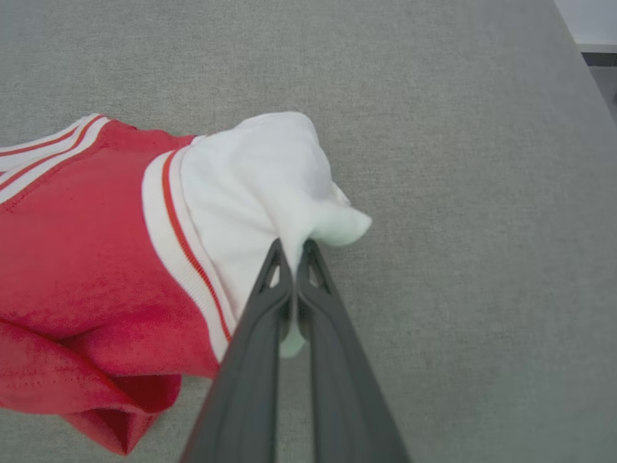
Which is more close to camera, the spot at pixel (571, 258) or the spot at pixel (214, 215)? the spot at pixel (214, 215)
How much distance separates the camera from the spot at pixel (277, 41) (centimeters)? about 24.1 cm
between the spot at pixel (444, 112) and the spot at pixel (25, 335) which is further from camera the spot at pixel (444, 112)
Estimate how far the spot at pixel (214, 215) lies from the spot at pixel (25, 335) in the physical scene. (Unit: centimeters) about 10.6 cm
